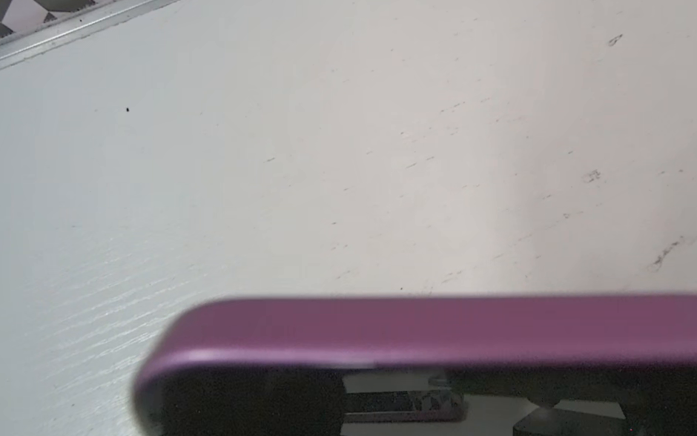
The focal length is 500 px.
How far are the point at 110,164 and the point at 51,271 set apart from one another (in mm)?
48

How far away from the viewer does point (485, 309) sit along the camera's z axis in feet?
0.163

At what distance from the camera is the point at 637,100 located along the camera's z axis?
19.8cm

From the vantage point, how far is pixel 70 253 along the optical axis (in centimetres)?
25.6

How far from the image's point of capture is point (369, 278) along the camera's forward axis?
0.214 m

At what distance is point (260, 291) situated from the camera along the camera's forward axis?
227 millimetres

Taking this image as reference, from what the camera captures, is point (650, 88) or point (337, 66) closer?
point (650, 88)

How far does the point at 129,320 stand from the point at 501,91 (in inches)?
7.30

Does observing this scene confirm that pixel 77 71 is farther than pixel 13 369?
Yes

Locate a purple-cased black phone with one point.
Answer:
[472, 328]

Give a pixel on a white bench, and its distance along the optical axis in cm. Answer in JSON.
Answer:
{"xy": [397, 147], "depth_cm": 22.5}

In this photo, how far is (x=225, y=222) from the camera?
0.239 meters

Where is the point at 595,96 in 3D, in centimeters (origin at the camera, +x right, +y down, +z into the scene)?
(11.2, -5.1, 20.4)

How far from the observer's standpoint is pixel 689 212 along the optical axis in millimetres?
182

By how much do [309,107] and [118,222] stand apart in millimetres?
96

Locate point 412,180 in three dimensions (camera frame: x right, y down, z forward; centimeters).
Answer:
(3.0, -1.5, 21.9)

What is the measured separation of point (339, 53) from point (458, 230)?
3.98 inches

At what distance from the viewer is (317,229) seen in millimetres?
226

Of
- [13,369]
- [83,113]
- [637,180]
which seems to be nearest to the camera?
[637,180]
